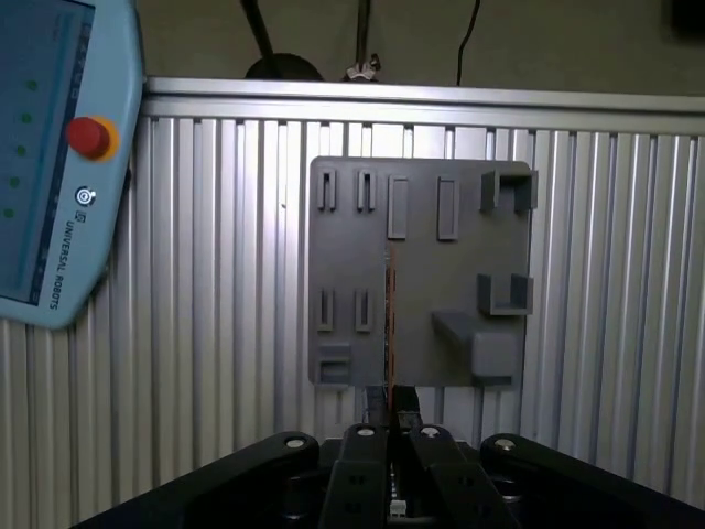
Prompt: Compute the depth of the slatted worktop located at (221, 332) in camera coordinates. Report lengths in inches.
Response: 16.4

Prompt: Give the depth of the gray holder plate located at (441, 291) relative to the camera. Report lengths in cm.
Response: 41.2

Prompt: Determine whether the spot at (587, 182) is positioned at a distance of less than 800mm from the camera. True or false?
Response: true

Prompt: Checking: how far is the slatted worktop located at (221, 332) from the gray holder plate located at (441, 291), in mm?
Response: 213

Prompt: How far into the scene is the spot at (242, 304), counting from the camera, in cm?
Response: 41.7

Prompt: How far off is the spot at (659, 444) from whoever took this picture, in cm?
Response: 43.4

